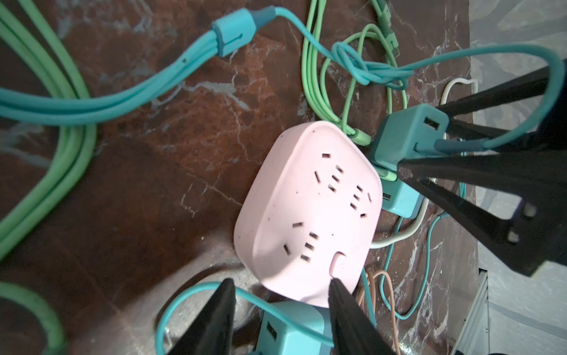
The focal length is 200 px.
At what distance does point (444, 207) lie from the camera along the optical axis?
0.13 metres

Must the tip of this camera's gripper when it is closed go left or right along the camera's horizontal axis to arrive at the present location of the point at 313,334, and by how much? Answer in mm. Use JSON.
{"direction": "right", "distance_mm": 17}

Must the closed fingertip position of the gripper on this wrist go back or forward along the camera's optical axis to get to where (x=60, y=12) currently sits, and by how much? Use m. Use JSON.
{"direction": "back", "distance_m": 0.018}

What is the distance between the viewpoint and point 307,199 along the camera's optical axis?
0.11 metres

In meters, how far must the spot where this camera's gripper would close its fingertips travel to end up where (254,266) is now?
0.02

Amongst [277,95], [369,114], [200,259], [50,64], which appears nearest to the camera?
[50,64]

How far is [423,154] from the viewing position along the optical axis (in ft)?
0.45

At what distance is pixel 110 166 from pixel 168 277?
0.06m

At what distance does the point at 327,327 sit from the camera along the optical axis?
0.13 m

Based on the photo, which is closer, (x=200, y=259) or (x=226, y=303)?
(x=226, y=303)

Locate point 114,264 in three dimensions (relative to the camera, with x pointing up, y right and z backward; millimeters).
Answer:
(-37, -76, -90)

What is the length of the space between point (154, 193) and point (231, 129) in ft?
0.17

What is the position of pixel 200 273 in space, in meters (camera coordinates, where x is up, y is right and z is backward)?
(-0.051, -0.045, -0.111)

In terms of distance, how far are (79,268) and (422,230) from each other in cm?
34.0

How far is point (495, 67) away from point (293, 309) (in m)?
0.54

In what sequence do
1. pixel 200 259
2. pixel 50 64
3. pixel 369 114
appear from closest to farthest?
1. pixel 50 64
2. pixel 200 259
3. pixel 369 114

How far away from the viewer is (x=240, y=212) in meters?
0.12

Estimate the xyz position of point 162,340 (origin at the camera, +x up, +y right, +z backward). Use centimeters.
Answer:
(-7.5, -5.9, -9.7)

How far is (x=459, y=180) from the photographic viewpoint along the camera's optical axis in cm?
11.0

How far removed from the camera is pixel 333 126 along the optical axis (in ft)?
0.40

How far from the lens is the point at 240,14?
0.10m

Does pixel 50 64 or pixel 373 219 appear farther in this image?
pixel 373 219

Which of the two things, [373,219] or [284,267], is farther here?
[373,219]

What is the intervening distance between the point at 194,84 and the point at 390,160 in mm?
139

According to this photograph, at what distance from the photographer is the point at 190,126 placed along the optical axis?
104mm

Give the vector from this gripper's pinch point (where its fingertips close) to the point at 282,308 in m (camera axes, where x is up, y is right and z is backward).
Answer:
(-0.029, 0.001, -0.036)

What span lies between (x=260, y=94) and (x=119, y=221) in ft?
0.32
